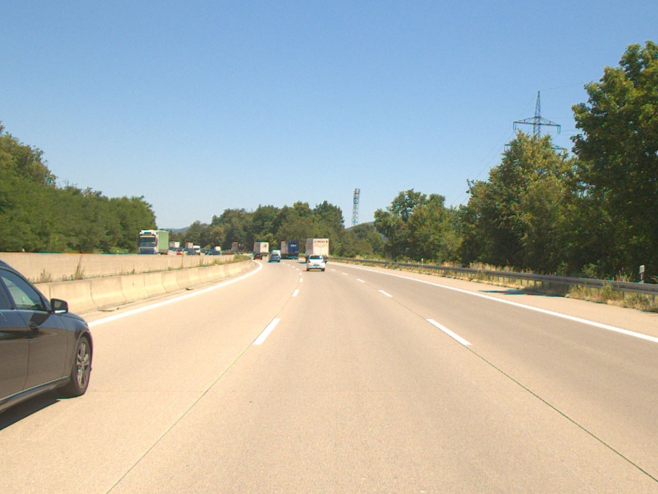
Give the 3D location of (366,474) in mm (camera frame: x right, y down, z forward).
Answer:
(267, 1543, 6066)

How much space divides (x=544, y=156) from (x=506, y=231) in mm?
6654

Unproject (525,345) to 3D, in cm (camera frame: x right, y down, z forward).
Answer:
(343, 164, 1476)

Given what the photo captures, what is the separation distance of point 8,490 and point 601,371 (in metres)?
8.11

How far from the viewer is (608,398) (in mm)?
9201

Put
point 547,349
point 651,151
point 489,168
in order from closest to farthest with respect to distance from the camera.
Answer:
point 547,349, point 651,151, point 489,168

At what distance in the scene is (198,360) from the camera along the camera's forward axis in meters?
12.7

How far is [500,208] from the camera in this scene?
6151cm

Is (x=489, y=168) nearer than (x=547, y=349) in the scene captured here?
No

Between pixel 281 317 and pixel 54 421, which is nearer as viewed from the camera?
pixel 54 421

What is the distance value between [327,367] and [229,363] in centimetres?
145

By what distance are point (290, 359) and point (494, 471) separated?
683cm

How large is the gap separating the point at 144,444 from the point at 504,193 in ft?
188

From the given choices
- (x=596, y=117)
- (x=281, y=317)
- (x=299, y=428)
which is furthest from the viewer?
(x=596, y=117)

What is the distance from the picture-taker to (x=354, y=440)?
23.6ft

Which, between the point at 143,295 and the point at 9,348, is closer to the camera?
the point at 9,348

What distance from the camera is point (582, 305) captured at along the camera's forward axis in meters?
26.2

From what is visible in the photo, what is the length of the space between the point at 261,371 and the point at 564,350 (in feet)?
17.7

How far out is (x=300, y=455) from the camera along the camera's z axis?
6.63 m

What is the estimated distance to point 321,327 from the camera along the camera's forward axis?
1871 centimetres

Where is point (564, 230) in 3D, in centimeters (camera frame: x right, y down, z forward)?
(1437, -92, 5155)

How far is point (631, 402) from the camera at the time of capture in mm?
8973

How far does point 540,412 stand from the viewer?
838cm
